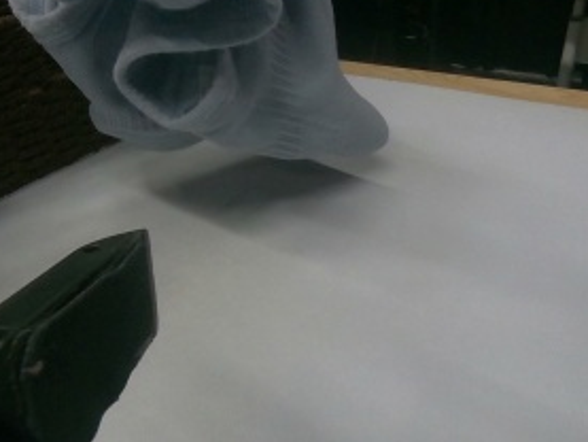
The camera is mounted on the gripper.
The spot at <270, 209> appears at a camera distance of 32.1cm.
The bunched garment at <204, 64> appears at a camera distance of 22.0cm.
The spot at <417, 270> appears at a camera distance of 25.2cm.
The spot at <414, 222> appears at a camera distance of 28.7cm.
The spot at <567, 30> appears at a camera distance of 149.6cm.
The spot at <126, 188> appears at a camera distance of 37.1cm.
